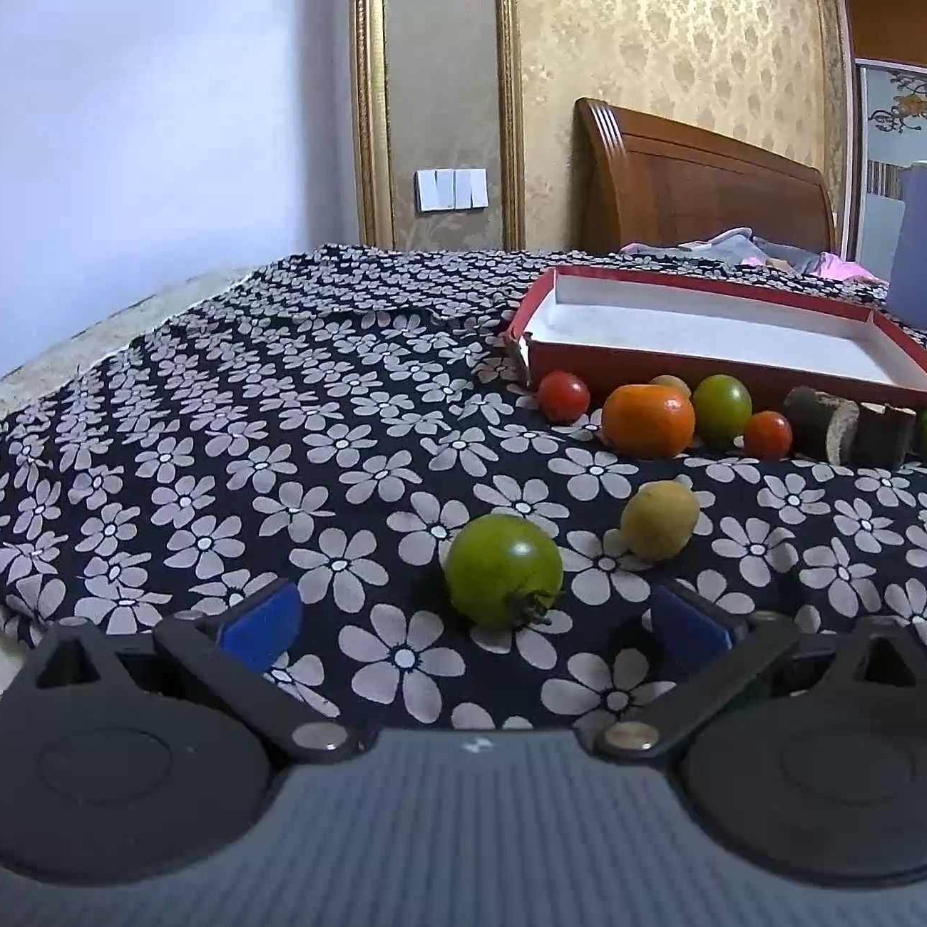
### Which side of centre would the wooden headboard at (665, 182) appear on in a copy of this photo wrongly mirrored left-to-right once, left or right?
left

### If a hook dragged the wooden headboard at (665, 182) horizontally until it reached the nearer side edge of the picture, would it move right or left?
right

